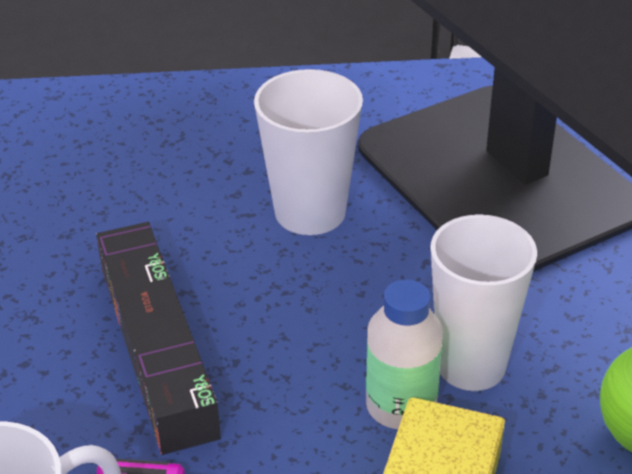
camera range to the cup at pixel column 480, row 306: 824 mm.
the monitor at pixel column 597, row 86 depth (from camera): 900 mm.
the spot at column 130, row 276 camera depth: 925 mm.
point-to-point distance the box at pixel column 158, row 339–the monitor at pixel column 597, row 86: 361 mm.
